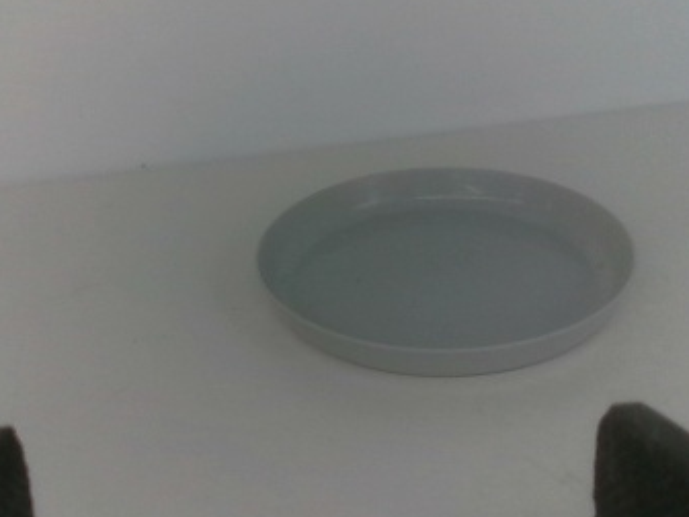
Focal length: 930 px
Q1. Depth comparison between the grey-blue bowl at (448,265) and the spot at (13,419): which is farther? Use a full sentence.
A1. Between the grey-blue bowl at (448,265) and the spot at (13,419), the object deeper in the scene is the grey-blue bowl at (448,265).

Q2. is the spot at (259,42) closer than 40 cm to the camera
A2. no

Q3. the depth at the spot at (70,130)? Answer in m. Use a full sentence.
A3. The spot at (70,130) lies at roughly 0.621 m from the camera.

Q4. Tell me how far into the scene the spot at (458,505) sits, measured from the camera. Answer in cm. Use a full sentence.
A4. From where the picture was taken, the spot at (458,505) is about 35.3 cm away.

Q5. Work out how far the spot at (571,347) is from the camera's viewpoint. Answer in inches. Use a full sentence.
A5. The distance from the camera to the spot at (571,347) is 16.9 in.

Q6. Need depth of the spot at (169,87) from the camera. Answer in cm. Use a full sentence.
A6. From where the picture was taken, the spot at (169,87) is about 61.7 cm away.

